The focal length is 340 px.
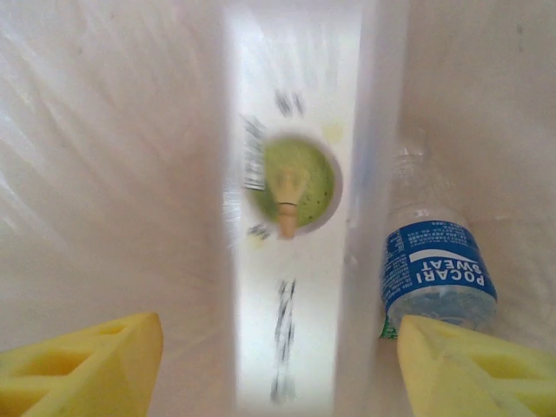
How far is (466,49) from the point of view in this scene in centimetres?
23.7

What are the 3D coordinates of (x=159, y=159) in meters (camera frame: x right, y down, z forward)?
(-0.076, -0.032, 0.222)

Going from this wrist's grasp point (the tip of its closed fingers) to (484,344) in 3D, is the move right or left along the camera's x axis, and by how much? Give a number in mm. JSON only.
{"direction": "right", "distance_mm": 44}

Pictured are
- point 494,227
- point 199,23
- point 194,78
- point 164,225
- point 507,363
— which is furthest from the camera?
point 494,227

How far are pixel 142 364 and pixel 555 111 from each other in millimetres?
322

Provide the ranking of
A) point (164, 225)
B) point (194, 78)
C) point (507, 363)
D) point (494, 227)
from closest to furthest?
1. point (507, 363)
2. point (194, 78)
3. point (164, 225)
4. point (494, 227)

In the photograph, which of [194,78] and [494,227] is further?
[494,227]

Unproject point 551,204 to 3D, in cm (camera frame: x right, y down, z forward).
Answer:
(23.1, -0.3, 28.4)

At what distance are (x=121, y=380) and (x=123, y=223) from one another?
0.493 ft

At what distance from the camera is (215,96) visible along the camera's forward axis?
0.725 ft

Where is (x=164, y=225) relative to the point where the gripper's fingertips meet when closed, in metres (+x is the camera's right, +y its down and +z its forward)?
(-0.077, -0.022, 0.136)

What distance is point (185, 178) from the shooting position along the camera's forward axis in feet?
0.775

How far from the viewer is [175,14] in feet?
0.593

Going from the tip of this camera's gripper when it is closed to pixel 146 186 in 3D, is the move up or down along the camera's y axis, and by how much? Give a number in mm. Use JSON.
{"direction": "up", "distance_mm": 48}

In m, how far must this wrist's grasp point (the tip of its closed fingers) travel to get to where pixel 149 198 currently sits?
0.158

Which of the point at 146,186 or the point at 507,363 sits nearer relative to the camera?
the point at 507,363

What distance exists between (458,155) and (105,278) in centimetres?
26.3

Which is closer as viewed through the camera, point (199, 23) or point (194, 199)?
point (199, 23)

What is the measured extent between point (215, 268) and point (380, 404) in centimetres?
16.9

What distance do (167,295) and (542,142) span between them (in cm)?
30.4

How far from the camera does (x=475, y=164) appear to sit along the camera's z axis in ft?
0.880

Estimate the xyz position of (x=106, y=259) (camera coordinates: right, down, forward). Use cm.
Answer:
(-9.8, 2.9, 19.7)

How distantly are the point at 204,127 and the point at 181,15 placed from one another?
2.70 inches

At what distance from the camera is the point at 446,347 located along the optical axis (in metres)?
0.072

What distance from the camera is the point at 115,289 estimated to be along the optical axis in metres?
0.195

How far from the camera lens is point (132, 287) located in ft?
0.655

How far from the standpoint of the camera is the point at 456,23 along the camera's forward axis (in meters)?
0.230
